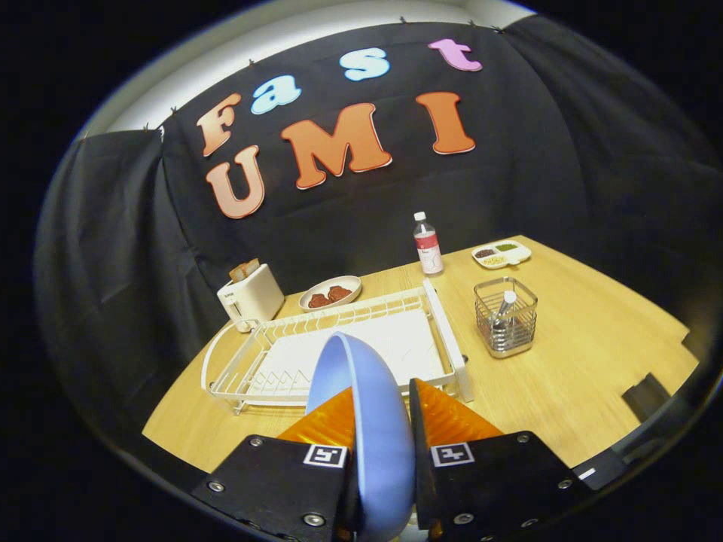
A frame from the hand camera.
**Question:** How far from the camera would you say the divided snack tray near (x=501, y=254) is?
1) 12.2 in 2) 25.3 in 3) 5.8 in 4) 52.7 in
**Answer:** 2

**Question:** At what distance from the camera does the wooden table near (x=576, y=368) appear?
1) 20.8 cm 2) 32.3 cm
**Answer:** 1

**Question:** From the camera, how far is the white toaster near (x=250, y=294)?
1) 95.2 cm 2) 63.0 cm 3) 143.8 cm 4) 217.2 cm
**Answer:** 2

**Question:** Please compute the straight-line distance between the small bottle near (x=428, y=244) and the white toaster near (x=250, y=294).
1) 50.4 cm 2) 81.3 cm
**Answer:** 1

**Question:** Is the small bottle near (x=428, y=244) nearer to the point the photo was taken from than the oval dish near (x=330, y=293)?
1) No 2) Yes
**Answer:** 2

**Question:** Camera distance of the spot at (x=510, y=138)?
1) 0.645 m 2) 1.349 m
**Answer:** 1

